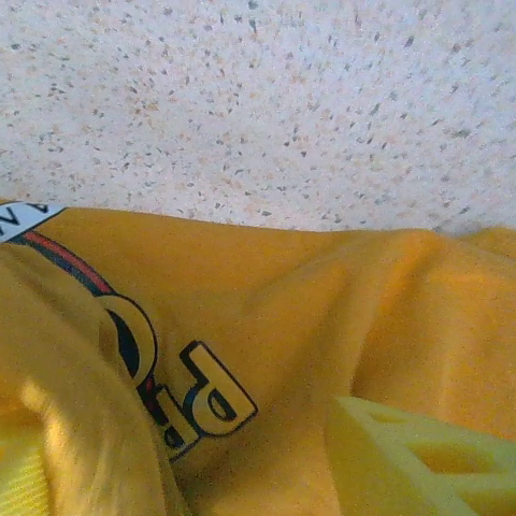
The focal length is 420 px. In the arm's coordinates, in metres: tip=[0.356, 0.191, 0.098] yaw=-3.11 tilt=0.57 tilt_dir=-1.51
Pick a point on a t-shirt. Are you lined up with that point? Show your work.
T-shirt: at (196, 344)
Where the gripper would land: (205, 376)
Offset right in the picture ~ -0.003 m
Offset up in the picture ~ 0.011 m
Picture right, in the arm's axes = (cos(yaw), sin(yaw)) = (cos(-3.11), sin(-3.11)) = (-1.000, -0.032)
Picture up, in the arm's axes = (-sin(yaw), cos(yaw)) = (0.032, -1.000)
Move = offset right * picture right + offset up * picture up = -0.003 * (-1.000, -0.032) + 0.011 * (0.032, -1.000) = (0.003, -0.011) m
Target = tip + move = (0.356, 0.191) + (0.003, -0.011) = (0.359, 0.180) m
Distance to move = sqrt(0.003**2 + (-0.011)**2) = 0.011 m
Lined up (within 0.02 m)? 0.011 < 0.02, so yes
